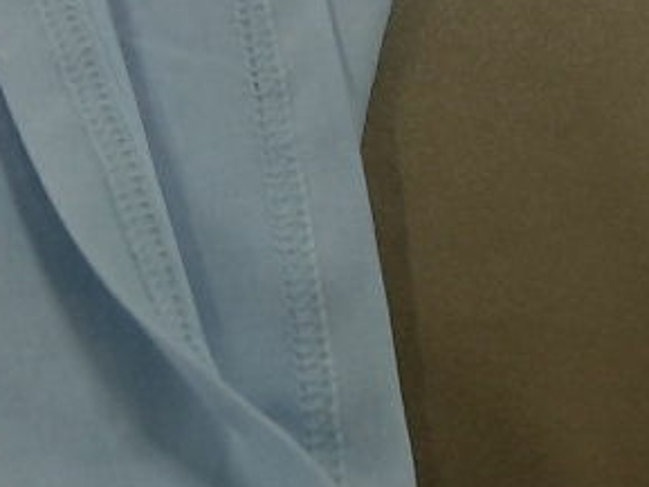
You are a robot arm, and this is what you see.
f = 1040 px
(1) distance from camera to the surface at x=463, y=75? Measure in m. Number only.
Solution: 0.216
(2) How much distance separates the camera from the surface at x=533, y=436? Measure in m. Number only.
Solution: 0.194
(3) Tell me how far into the scene the surface at x=311, y=182 sits, measured from the camera. Measure in m. Number only.
Solution: 0.205
(4) Please determine whether the surface at x=245, y=434 is closer to the camera than the surface at x=618, y=93.
Solution: Yes
(5) How far away does the surface at x=308, y=409 sit from the point where this was shot? Measure in m. Number only.
Solution: 0.187
